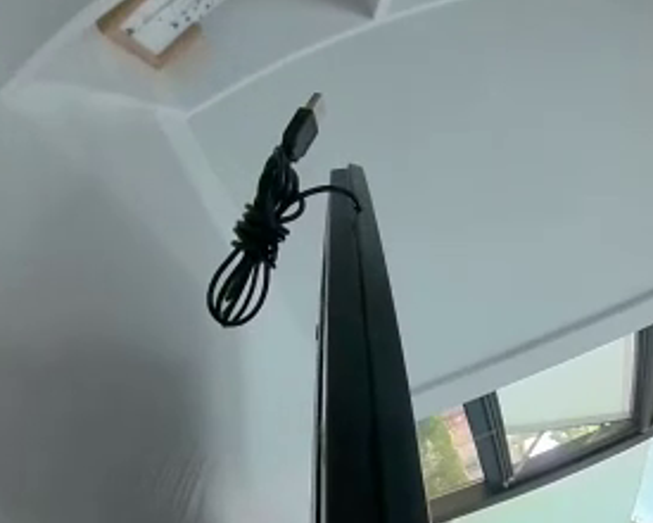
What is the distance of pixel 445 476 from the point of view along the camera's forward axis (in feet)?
4.85

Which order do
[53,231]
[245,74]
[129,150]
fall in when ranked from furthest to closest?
[245,74] → [129,150] → [53,231]

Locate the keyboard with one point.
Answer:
[354, 391]

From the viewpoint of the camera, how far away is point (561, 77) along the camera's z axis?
2.350 ft

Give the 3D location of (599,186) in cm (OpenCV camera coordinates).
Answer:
(66.6, -22.8, 78.9)

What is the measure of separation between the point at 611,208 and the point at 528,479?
1.44 metres

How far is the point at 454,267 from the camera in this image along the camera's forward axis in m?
0.84

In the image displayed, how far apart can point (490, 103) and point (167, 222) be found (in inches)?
27.31

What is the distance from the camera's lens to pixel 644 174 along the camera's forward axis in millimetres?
774

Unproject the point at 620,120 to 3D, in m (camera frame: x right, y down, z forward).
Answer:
(0.689, -0.393, 0.737)

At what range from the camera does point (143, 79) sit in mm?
356

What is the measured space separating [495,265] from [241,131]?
0.65m

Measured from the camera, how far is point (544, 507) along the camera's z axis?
61.11 inches

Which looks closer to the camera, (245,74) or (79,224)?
(79,224)

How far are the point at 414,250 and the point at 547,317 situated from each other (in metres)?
0.44

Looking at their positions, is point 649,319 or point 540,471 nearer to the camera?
point 649,319

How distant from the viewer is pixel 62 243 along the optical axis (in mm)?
183

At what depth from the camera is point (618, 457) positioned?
4.810 ft
